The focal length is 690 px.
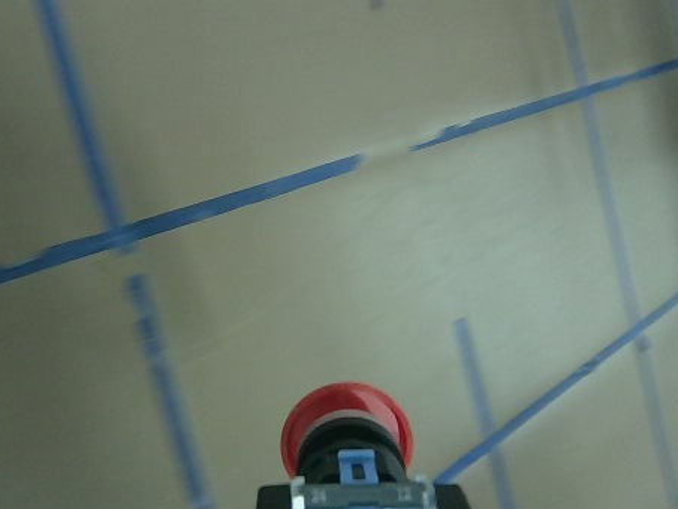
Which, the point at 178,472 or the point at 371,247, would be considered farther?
the point at 371,247

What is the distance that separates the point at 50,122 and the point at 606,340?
53.2 centimetres

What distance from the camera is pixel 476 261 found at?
559 millimetres

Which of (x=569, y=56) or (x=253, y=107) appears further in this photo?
(x=569, y=56)

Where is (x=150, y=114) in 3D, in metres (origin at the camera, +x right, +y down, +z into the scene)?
(-0.107, -0.079, 0.391)

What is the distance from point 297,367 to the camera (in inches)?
17.20

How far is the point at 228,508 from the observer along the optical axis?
1.296 feet

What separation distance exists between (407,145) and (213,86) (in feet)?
0.540

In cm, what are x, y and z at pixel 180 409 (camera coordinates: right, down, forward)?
(-8.9, 8.7, 38.2)

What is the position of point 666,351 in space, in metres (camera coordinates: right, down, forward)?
(0.342, 0.101, 0.740)

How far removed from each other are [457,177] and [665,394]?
364 millimetres

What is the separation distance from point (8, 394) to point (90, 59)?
0.180 metres

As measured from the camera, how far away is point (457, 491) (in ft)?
0.453

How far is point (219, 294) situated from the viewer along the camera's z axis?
1.334 feet

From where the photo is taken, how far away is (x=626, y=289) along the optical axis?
0.699m

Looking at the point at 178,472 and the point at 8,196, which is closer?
the point at 8,196

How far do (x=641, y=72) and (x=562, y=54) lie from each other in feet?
0.488

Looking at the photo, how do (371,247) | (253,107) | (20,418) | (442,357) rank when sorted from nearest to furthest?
1. (20,418)
2. (253,107)
3. (371,247)
4. (442,357)

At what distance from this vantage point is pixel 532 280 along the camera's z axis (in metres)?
0.603

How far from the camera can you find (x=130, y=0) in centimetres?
39.0

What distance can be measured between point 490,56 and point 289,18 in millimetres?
208

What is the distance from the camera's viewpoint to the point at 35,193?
345 millimetres

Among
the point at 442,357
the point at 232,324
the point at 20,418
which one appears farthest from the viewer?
the point at 442,357
